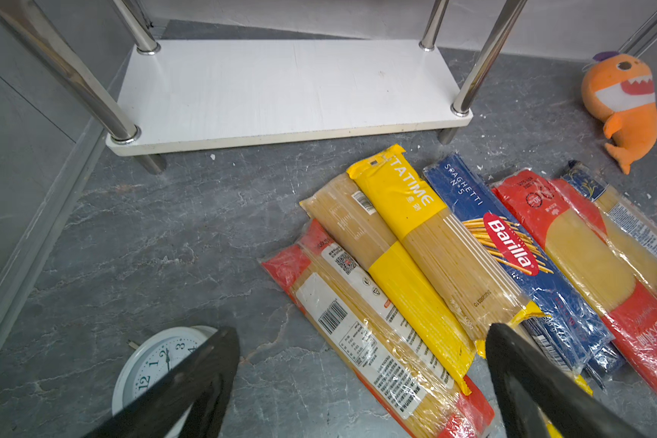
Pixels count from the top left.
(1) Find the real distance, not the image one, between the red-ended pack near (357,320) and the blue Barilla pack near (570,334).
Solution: 9.0 in
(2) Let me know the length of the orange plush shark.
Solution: 9.0 in
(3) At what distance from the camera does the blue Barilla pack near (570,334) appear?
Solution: 10.8 in
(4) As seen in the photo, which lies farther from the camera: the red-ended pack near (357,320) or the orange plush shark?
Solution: the orange plush shark
